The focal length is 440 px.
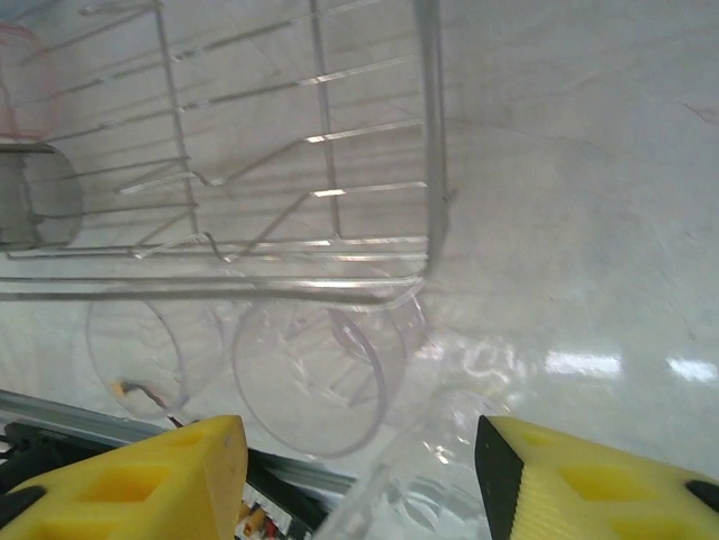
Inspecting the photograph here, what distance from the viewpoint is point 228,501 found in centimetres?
8.2

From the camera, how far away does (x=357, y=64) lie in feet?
0.82

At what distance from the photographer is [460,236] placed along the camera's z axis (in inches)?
9.77

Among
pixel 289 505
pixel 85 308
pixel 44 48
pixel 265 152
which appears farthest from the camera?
pixel 85 308

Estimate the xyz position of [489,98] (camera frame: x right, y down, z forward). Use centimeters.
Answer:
(6.9, -8.8, 22.5)

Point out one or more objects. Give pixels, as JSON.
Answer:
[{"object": "clear cup", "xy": [312, 377]}]

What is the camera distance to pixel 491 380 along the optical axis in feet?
0.85

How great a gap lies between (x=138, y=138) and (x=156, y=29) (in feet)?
0.26

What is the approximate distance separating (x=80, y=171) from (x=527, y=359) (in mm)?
382

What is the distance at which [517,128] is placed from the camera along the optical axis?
22.2cm

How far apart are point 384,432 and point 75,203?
330 mm

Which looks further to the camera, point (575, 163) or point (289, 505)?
point (289, 505)

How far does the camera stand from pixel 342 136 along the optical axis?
265mm

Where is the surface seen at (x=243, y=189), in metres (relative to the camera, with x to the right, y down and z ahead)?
(-0.077, -0.057, 0.306)

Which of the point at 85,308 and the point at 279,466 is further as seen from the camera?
the point at 85,308

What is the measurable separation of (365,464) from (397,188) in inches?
7.71

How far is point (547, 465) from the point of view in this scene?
6.8cm

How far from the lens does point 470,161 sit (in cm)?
23.6
